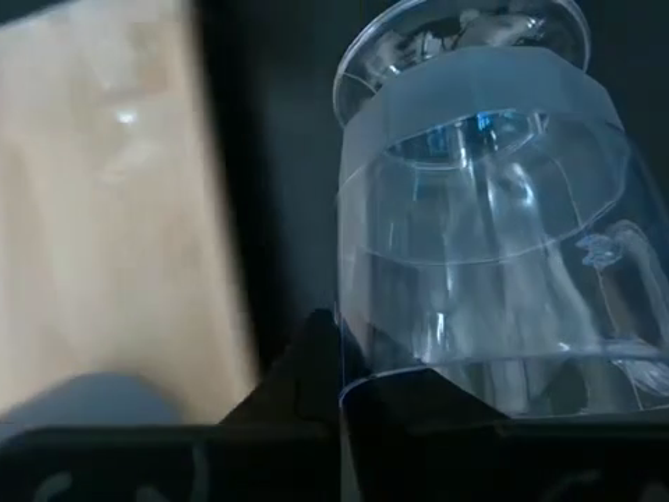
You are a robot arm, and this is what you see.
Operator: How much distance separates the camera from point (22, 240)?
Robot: 0.217 metres
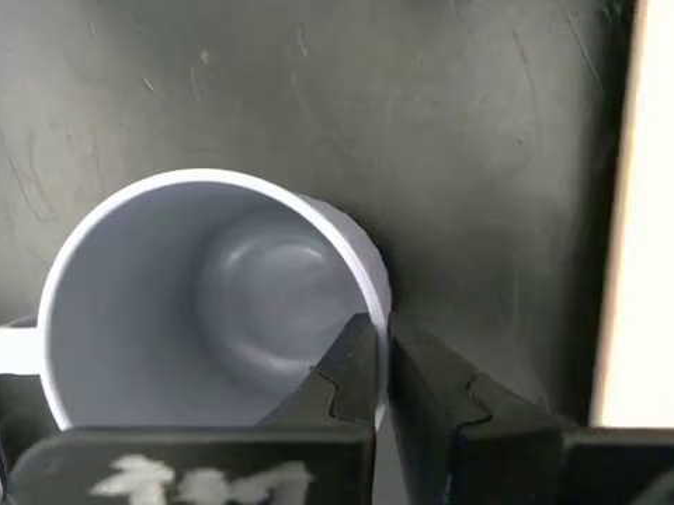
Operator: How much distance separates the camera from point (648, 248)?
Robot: 0.119 metres
